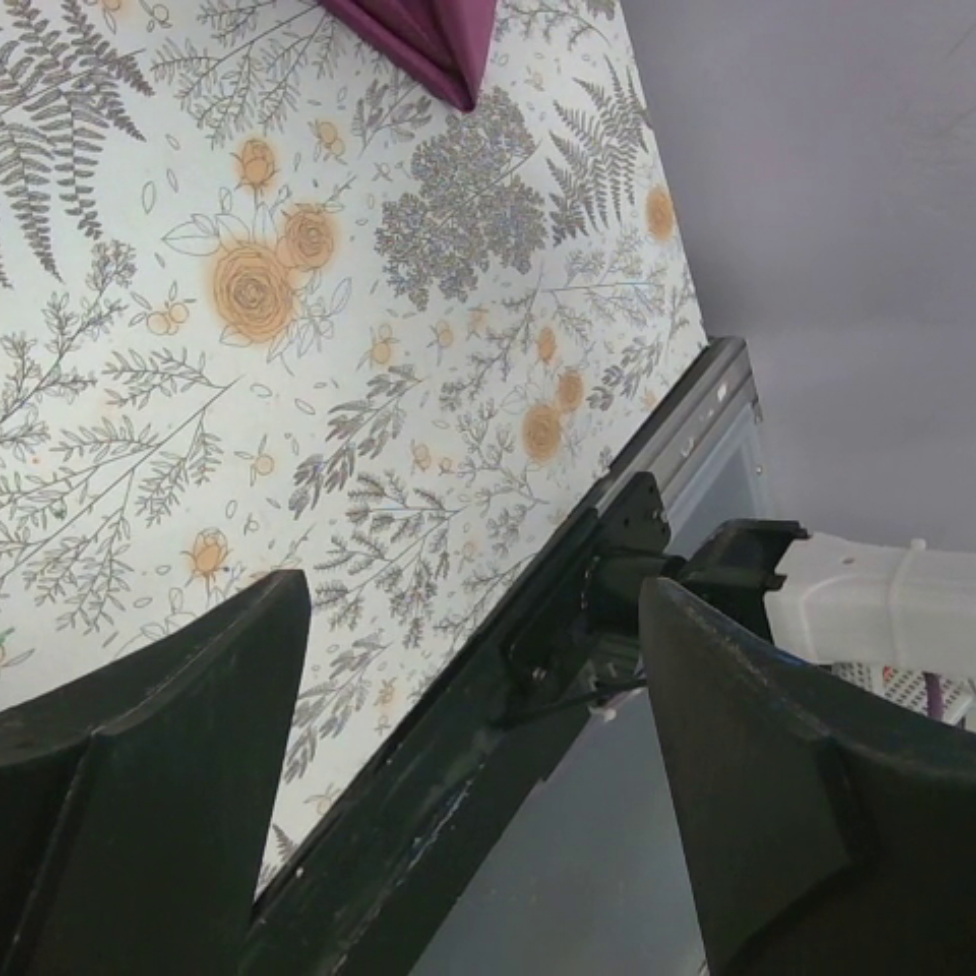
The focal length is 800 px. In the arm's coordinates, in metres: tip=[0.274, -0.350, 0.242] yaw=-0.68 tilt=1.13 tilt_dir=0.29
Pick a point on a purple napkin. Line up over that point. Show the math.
Purple napkin: at (438, 39)
Going straight down, the gripper lands at: (24, 531)
Offset right in the image ≈ 0.183 m
Offset up in the image ≈ 0.241 m
Image right, in the arm's axes = (cos(yaw), sin(yaw)) = (cos(-0.68), sin(-0.68)) = (0.778, -0.629)
Image up, in the arm's axes = (-sin(yaw), cos(yaw)) = (0.629, 0.778)
Move = offset right * image right + offset up * image up = 0.183 * (0.778, -0.629) + 0.241 * (0.629, 0.778) = (0.294, 0.072) m
New position = tip + move = (0.274, -0.350) + (0.294, 0.072) = (0.568, -0.278) m
Length of the move = sqrt(0.294^2 + 0.072^2) = 0.303 m
Lined up before the move (within 0.02 m)? 0.303 >= 0.02, so no
